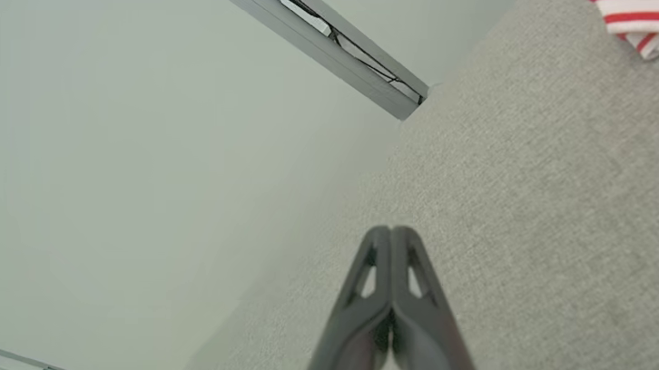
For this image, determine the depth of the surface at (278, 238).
approx. 851 mm
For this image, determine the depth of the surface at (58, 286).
approx. 932 mm
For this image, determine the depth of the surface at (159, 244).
approx. 871 mm
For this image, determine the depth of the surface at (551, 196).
approx. 183 mm
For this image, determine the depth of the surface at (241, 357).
approx. 455 mm
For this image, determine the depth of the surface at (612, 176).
approx. 161 mm
